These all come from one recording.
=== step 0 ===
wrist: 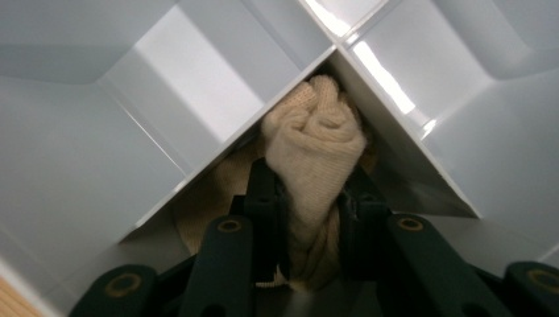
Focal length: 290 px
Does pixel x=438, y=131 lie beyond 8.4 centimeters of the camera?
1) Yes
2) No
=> 1
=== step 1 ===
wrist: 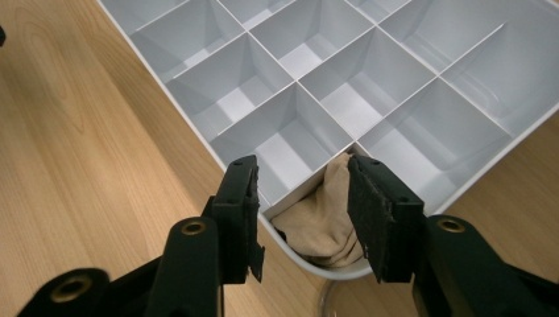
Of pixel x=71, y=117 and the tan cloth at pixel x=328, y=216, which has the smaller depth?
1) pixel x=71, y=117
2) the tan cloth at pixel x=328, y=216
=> 2
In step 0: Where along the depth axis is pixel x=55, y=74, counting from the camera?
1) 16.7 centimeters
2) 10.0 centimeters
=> 2
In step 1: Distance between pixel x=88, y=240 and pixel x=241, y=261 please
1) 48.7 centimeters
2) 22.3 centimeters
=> 2
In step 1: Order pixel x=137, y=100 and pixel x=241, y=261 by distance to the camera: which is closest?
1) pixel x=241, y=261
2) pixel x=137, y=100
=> 1
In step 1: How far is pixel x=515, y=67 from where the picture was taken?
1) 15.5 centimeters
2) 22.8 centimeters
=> 2
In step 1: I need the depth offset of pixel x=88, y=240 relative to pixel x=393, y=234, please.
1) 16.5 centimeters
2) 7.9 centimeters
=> 1
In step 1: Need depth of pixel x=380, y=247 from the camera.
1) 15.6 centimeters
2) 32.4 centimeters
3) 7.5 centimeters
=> 3
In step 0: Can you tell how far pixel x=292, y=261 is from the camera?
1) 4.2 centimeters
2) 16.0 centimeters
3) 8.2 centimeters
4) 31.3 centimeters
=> 3
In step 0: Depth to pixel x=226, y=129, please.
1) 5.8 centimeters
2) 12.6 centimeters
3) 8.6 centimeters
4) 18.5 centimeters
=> 2
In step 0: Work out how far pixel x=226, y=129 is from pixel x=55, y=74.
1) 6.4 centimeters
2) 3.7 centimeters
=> 1
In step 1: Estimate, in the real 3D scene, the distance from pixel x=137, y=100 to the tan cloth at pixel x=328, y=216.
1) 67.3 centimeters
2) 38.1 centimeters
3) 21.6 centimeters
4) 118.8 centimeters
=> 3
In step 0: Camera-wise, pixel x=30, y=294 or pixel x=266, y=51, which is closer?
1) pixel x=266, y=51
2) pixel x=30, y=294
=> 2
